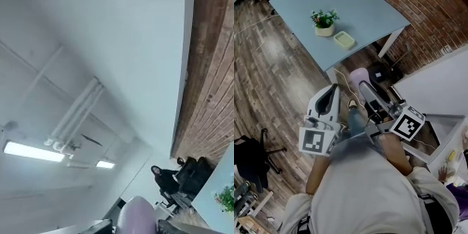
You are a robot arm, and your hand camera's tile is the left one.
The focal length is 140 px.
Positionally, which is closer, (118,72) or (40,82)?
(118,72)

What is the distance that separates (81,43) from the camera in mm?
1479

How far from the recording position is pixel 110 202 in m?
4.845

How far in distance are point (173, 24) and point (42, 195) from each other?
14.033 feet

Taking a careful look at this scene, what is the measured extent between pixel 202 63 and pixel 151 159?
4667mm

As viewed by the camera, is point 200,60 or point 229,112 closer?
point 200,60

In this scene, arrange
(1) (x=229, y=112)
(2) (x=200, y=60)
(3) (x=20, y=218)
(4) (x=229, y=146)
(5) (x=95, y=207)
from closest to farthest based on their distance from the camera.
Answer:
(2) (x=200, y=60)
(1) (x=229, y=112)
(4) (x=229, y=146)
(3) (x=20, y=218)
(5) (x=95, y=207)

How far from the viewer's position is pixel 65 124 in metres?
2.198

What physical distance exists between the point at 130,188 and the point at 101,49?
4.893 metres

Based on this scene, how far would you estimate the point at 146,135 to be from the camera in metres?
3.658

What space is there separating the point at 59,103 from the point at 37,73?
712mm

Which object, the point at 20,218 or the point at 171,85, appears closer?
the point at 171,85

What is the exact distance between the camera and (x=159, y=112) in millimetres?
1687

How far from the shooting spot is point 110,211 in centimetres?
483.9

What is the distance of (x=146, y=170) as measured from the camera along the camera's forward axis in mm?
4914

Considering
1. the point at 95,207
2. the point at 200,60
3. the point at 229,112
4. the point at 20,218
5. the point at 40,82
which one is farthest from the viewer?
the point at 95,207

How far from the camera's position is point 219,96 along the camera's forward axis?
909 mm

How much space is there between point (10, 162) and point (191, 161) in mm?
3010

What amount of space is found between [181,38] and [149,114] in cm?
144.1

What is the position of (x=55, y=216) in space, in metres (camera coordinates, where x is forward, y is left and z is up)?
(3.964, 2.271, -3.293)

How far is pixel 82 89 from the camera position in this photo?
2.541 meters

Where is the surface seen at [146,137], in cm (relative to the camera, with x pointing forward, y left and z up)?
(389.5, -83.8, -56.6)

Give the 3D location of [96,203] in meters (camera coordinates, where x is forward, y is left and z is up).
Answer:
(4.976, 0.924, -3.423)
